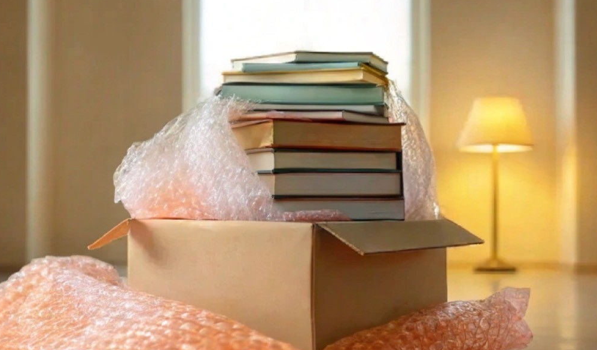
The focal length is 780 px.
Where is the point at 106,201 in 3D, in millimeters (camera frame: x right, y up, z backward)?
(-998, -138, -4015)

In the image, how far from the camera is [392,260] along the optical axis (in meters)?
1.09

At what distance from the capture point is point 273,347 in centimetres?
90

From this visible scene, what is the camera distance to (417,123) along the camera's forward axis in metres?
1.34

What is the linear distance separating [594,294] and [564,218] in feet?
4.42

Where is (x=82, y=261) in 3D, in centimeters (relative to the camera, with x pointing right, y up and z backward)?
(-42, -17, -150)

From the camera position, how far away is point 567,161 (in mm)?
3915

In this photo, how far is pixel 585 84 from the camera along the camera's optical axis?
3875 millimetres

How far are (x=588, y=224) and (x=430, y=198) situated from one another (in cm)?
285

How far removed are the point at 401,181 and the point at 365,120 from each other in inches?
4.2

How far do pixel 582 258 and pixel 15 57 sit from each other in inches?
116

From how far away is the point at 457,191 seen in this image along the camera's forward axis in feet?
13.2

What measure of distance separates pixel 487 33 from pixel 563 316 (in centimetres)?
246

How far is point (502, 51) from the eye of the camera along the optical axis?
4.10 metres

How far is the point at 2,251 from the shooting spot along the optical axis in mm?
3704

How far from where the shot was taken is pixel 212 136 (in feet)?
3.81

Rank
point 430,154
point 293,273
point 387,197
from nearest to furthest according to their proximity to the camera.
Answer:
point 293,273, point 387,197, point 430,154

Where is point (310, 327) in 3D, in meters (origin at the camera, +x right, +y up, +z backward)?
(0.01, -0.19, -0.94)

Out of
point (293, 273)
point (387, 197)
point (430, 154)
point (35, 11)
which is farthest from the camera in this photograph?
point (35, 11)

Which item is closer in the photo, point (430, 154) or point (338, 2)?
point (430, 154)

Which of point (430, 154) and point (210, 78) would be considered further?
point (210, 78)

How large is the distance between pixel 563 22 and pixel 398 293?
3.26 m

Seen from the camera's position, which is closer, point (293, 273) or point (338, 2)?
point (293, 273)
